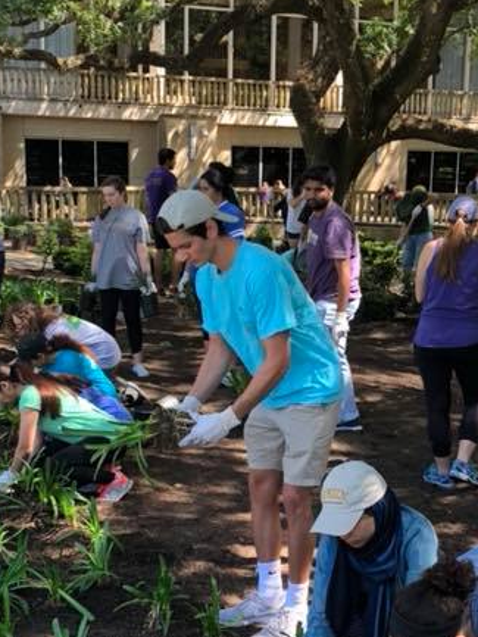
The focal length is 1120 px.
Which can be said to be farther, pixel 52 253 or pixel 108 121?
pixel 108 121

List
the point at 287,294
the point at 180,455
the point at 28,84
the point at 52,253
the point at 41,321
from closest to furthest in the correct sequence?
the point at 287,294 < the point at 41,321 < the point at 180,455 < the point at 52,253 < the point at 28,84

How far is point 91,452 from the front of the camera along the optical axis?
5530mm

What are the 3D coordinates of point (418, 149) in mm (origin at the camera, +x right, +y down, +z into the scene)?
(4725, -4408, 29864)

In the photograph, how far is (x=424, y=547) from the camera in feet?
10.6

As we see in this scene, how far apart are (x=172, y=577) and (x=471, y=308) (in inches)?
90.7

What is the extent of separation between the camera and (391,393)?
8598 millimetres

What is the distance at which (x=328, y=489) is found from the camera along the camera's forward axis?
10.1ft

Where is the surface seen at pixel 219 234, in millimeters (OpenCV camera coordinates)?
(-67, -296, 4066)

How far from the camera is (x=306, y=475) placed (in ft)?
13.3

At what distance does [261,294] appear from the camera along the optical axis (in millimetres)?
3977

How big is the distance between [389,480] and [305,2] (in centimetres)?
1058

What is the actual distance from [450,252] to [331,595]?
9.74 feet

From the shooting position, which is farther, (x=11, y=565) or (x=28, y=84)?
(x=28, y=84)

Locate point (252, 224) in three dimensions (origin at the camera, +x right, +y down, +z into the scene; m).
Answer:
(0.27, -1.87, 22.86)

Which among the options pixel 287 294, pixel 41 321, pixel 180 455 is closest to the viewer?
pixel 287 294

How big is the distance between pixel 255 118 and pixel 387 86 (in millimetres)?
15665

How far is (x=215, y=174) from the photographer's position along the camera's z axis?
744 cm

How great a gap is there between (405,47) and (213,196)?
5843mm

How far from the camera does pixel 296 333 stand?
13.5ft

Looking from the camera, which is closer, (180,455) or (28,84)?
(180,455)

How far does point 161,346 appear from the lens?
10.1 m

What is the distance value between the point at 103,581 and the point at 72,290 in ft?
24.4
